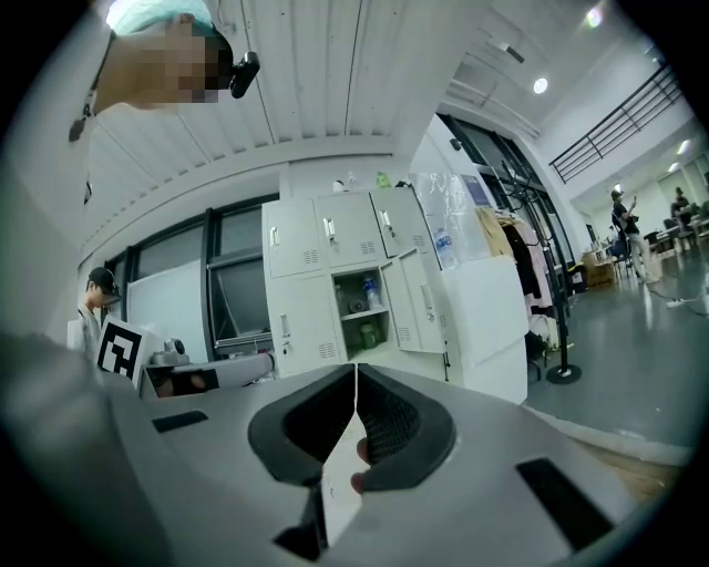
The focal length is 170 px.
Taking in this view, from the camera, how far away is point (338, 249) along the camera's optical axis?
81.7 cm

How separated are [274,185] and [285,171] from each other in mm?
232

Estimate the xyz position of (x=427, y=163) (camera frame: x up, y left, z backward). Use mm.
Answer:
(1417, -848, -1636)

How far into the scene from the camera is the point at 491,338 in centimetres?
69.0

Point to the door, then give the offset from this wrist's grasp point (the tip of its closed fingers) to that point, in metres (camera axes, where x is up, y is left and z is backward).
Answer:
[417,302], offset (-0.026, -0.256, -0.541)

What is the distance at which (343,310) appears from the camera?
3.032 feet

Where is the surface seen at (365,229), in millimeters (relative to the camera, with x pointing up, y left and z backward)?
(282, -52, -854)

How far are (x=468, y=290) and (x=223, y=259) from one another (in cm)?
199.0

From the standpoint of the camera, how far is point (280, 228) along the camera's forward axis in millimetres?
808

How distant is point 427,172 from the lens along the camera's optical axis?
160.3 centimetres

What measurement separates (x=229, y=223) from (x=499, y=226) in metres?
2.73

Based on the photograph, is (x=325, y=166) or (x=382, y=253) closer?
(x=382, y=253)

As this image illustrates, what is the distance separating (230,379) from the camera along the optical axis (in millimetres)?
120

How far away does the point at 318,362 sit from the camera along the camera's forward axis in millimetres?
703

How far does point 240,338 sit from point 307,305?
42.92 inches

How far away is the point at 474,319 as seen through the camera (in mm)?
700

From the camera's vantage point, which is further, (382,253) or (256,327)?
(256,327)
